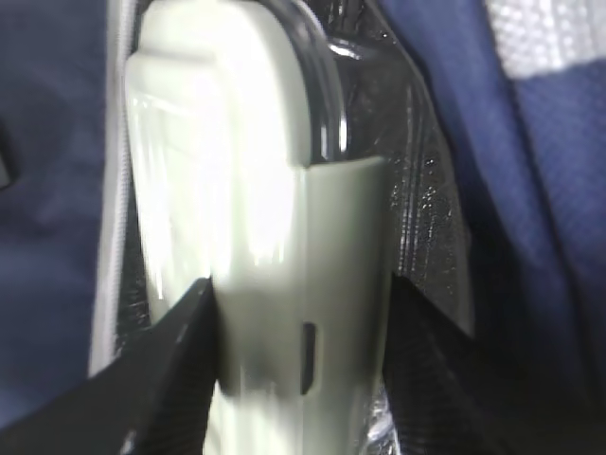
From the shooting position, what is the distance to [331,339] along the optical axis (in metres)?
0.089

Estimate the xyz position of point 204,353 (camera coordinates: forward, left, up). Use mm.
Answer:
(94, 20, -29)

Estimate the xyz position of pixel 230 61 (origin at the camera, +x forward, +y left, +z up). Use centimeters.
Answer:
(9.1, 1.5, 2.9)

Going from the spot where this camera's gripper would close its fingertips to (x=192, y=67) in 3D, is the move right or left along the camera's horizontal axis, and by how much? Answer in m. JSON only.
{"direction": "left", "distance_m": 0.023}

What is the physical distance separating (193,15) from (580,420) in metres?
0.101

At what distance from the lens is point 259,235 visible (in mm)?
89

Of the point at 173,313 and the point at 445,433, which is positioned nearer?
the point at 445,433

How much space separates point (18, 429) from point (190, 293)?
0.047 meters

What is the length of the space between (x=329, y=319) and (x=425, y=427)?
2.4 centimetres

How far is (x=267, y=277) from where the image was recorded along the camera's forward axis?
8.9 centimetres

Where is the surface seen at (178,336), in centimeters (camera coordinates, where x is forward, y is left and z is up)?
(8.7, 2.4, -2.4)

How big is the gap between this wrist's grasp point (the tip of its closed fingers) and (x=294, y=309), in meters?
0.034

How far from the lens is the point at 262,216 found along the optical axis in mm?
88

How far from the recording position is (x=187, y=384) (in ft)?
0.269

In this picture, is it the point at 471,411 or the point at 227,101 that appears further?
the point at 227,101

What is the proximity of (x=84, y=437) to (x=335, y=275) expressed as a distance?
46 millimetres

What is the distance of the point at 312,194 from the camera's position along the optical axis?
82 mm

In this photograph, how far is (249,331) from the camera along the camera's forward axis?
95 mm

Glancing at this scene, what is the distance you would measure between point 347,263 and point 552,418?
3.9 cm

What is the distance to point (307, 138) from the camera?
83 millimetres

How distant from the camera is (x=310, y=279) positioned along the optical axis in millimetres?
86

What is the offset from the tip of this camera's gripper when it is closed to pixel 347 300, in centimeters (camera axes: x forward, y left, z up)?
(-3.3, -0.9, 0.8)

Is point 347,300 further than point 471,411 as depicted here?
Yes
